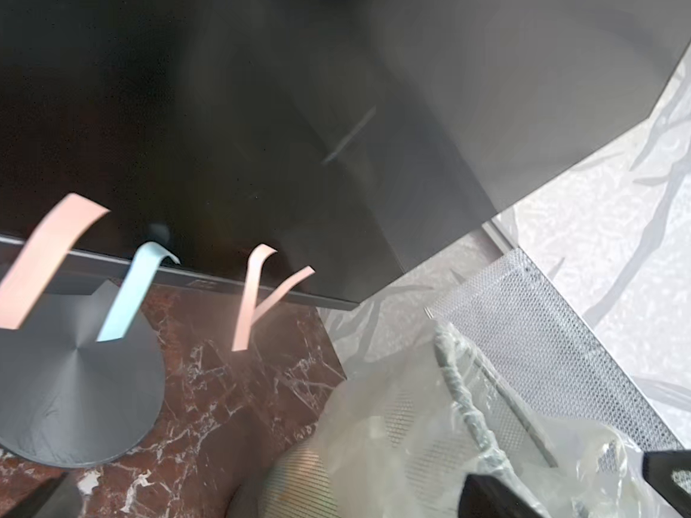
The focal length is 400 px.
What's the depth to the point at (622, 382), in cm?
66.8 cm
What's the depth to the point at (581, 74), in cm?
30.9 cm
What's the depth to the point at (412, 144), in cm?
26.8 cm
